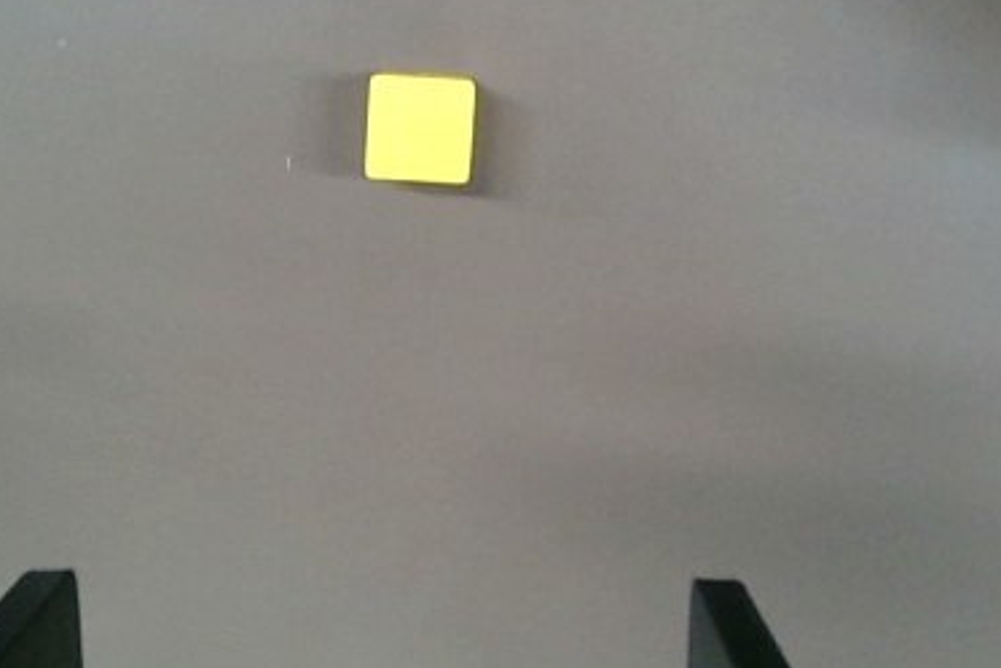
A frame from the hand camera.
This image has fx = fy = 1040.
**Question:** What does the yellow block measure across, in centimetres? Reply in plain English.
**Answer:** I'd put it at 4.9 cm.

**Question:** Camera distance of the yellow block, in centimetres? Reply in plain English.
**Answer:** It's about 49.1 cm away.

